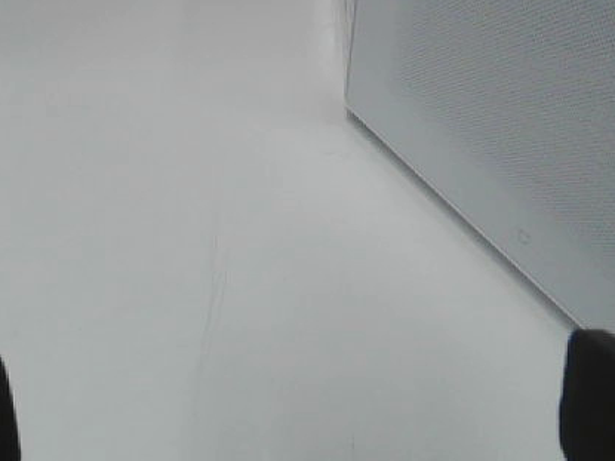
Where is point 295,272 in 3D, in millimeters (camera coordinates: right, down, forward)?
(-7, 26, 460)

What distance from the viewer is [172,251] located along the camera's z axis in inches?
18.39

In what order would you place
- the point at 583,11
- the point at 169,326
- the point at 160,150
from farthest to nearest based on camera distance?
the point at 160,150
the point at 169,326
the point at 583,11

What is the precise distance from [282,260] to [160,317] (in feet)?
0.28

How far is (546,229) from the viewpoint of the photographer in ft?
1.39

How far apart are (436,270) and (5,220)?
283 mm

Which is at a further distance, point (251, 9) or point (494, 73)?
point (251, 9)

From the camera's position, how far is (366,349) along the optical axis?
425 millimetres

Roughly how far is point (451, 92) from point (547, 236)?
0.10 m

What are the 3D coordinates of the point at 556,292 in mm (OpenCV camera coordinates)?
(148, 37, 441)

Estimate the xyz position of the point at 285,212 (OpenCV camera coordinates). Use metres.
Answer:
(-0.015, -0.012, 0.492)

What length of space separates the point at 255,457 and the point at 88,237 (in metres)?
0.19

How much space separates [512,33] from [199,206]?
0.23 metres

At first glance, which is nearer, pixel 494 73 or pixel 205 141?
pixel 494 73

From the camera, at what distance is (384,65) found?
49.2cm

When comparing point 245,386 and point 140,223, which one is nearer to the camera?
point 245,386

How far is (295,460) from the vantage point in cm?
38.0

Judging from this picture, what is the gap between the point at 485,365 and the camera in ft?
1.38

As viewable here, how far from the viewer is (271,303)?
1.455ft

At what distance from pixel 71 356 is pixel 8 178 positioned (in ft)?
0.52

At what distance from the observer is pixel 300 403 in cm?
40.1

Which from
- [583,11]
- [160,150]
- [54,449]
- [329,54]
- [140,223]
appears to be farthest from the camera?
[329,54]

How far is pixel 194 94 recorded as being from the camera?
57.2cm
